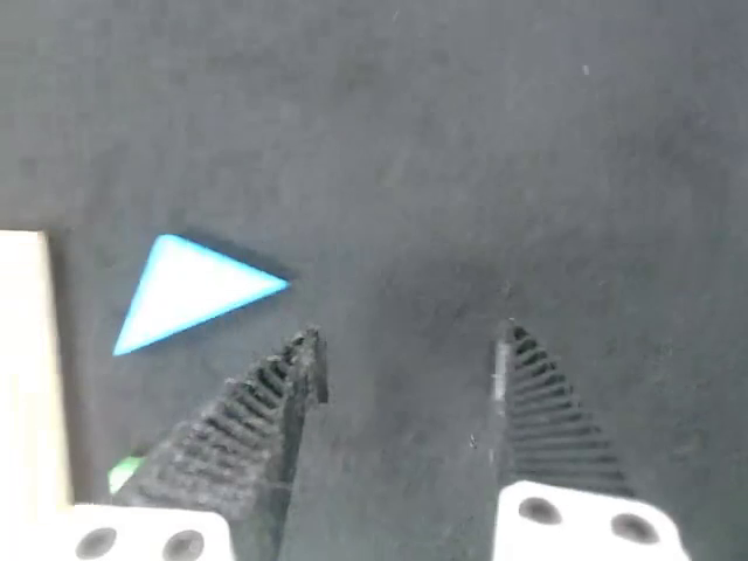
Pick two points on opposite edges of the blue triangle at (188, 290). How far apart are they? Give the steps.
Actual size: about 2.4 cm
Edge pixels: (166, 235), (202, 322)
Apparent size = sqrt((202 - 166)^2 + (322 - 235)^2) = 94 px
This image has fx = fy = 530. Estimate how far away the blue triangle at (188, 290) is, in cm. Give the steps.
Depth = focal length * actual size / apparent size = 530 * 2.4 / 94 = 13.5 cm
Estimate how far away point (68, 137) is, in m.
0.14
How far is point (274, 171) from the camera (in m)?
0.14
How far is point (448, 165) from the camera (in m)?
0.14
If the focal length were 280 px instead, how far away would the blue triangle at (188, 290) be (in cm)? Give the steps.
Depth = focal length * actual size / apparent size = 280 * 2.4 / 94 = 7.1 cm
